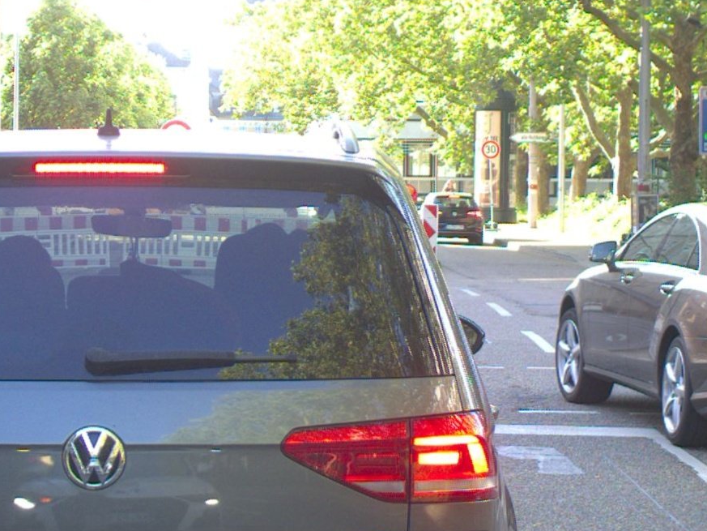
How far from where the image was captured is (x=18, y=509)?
531 cm

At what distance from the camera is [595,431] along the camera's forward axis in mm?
16936

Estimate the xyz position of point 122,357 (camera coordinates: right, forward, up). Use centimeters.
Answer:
(-44, 533, -18)

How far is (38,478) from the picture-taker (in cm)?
529

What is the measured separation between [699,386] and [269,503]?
11037 millimetres

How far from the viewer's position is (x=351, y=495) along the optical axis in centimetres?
537

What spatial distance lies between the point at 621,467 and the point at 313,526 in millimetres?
9891

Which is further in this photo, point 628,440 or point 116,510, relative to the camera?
point 628,440

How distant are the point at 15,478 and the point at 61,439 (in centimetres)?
14

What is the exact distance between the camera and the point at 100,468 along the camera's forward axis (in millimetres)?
5315

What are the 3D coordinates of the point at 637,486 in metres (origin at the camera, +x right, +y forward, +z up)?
(1.44, 14.16, -1.11)

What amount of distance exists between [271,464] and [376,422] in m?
0.22

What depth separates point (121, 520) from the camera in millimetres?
5306

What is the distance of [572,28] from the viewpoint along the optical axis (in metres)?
65.8

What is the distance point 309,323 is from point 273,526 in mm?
424

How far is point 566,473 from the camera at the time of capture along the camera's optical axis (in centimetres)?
1460

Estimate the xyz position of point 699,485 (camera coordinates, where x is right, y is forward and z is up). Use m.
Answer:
(1.76, 14.25, -1.11)

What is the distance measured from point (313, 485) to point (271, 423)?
14cm

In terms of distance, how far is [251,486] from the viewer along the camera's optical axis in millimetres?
5358
